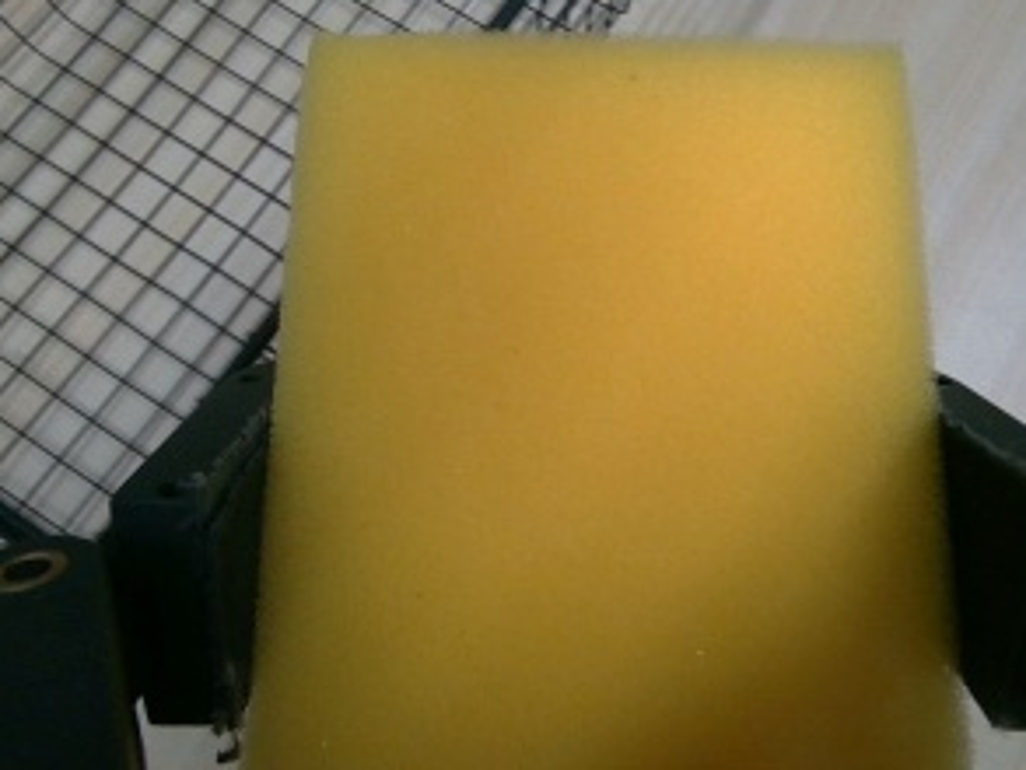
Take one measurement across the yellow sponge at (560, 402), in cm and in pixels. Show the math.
True size ≈ 6.5 cm
Edge pixels: (278, 402), (929, 402)
Size in the image = 929 − 278 = 651 px
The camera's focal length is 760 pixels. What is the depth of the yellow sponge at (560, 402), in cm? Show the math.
Depth = focal length × true size ÷ size in the image = 760 × 6.5 ÷ 651 = 7.6 cm
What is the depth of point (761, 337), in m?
0.075
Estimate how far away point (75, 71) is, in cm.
22.7
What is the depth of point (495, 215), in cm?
7.6
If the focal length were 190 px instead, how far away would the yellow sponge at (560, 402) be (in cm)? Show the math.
Depth = focal length × true size ÷ size in the image = 190 × 6.5 ÷ 651 = 1.9 cm
